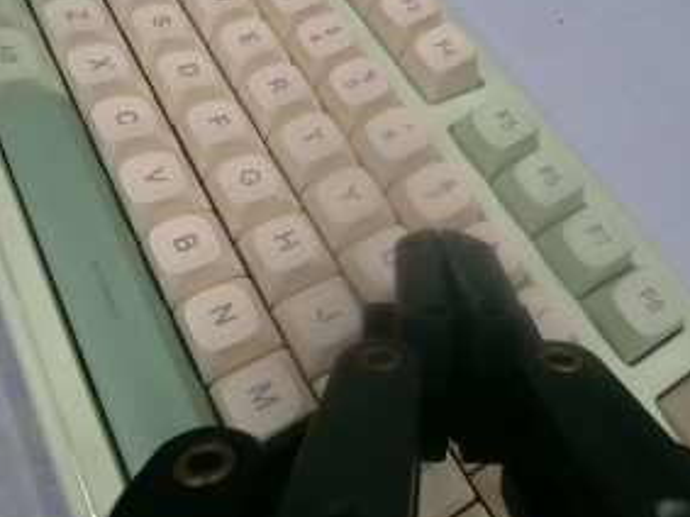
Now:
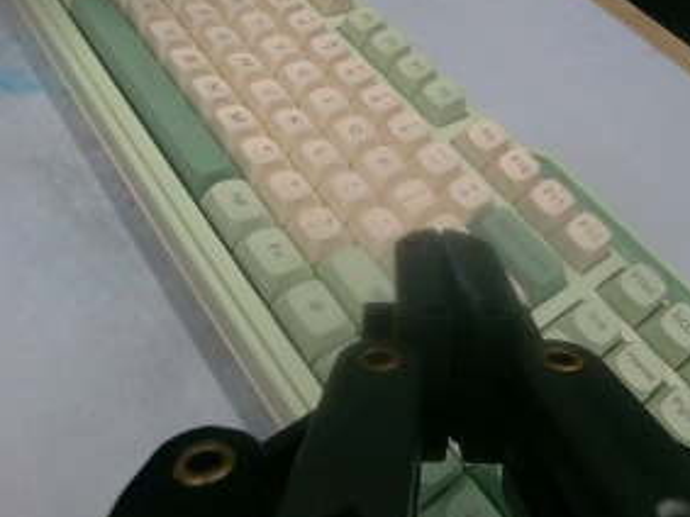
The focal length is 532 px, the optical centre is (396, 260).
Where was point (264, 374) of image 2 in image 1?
out of view
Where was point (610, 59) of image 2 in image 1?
out of view
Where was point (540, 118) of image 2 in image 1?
out of view
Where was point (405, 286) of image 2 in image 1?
on the gripper
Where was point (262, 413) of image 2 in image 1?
out of view
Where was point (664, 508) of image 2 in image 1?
on the gripper
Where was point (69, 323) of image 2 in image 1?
out of view
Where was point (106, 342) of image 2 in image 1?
out of view
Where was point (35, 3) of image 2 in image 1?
out of view
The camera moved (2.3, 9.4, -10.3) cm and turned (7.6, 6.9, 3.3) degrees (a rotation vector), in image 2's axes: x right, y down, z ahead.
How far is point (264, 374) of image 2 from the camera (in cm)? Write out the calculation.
Same point in image 1: out of view, so can't triangulate
Depth by eye ~ 15.4 cm
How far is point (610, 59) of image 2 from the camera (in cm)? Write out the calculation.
Same point in image 1: out of view, so can't triangulate
Depth by eye ~ 37.3 cm
